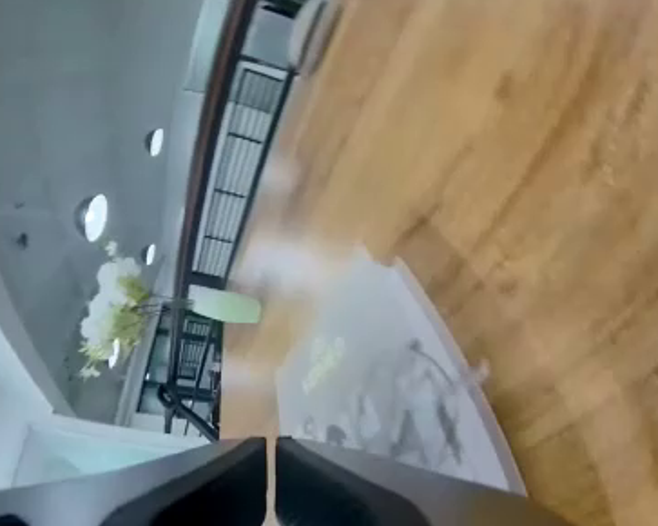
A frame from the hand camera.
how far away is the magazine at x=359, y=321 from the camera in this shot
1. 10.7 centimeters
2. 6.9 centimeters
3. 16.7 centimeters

3

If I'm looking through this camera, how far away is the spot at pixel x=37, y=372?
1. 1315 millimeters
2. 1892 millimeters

1

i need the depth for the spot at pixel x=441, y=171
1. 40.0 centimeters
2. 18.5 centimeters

2

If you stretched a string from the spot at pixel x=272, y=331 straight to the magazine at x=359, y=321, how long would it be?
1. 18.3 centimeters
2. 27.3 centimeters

2

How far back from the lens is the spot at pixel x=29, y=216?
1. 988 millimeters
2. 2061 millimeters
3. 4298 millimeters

2

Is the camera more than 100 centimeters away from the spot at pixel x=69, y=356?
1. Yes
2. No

1

